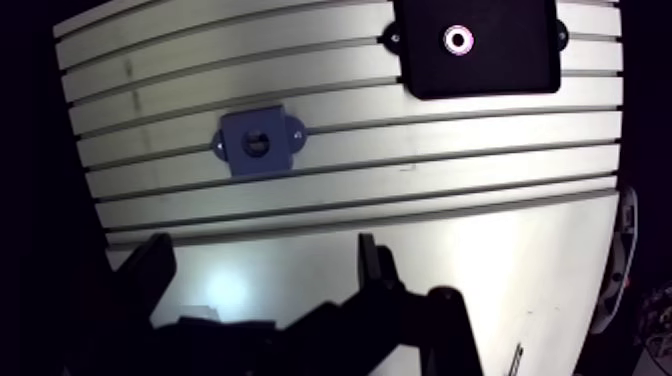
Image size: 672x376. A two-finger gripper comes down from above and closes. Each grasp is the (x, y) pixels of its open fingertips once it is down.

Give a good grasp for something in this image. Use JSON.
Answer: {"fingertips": [[455, 17], [459, 63]]}

